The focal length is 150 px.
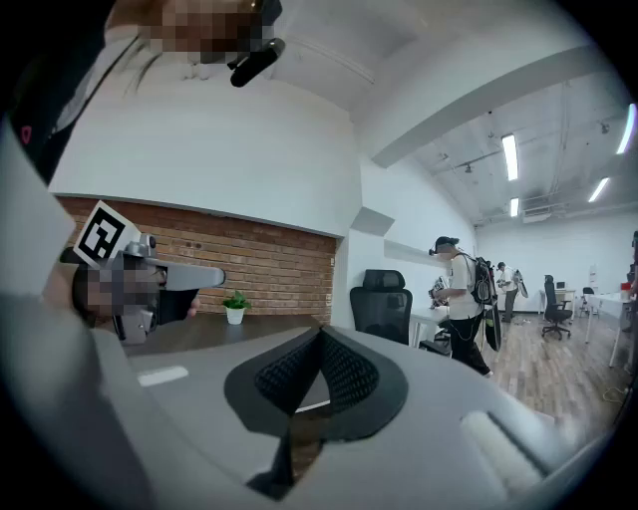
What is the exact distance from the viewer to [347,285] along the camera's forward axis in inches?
44.13

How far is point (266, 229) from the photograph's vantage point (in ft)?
3.497

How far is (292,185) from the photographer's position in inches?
40.79

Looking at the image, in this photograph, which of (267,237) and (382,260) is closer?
(267,237)

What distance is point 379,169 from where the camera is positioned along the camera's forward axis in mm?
1216

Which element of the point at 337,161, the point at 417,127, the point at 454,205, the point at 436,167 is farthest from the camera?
the point at 454,205

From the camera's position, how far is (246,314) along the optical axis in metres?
0.942

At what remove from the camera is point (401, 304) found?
3.521 feet

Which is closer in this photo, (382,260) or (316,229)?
(316,229)

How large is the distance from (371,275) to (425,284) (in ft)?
4.967

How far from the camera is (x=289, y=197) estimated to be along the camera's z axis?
1.020 metres

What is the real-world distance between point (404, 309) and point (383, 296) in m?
0.211

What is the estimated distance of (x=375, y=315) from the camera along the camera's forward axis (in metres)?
1.048

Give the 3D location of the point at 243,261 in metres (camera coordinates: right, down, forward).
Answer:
(-0.542, 0.062, 0.971)

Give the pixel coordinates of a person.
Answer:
[461,294]

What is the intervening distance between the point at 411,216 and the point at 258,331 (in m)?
2.002

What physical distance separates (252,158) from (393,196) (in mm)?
1204

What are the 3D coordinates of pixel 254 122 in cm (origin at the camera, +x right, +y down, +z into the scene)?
(-54.3, -105.8, 92.5)
